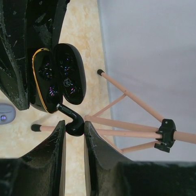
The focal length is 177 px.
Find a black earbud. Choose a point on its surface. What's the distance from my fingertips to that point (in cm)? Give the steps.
Where the fingertips would meet: pixel (76, 123), depth ≈ 14.9 cm
Black earbud: pixel (73, 123), depth ≈ 14.1 cm
Ahead = object depth - fingertip depth = 14.1 - 14.9 = -0.8 cm
Right of the fingertips ≈ -0.2 cm
Down from the fingertips ≈ -0.2 cm
Straight-line distance = √(ahead² + right² + down²) = √((-0.8)² + (-0.2)² + (-0.2)²) = 0.8 cm
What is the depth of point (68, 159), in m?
0.562
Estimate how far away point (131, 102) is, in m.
0.666
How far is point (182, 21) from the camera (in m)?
0.478
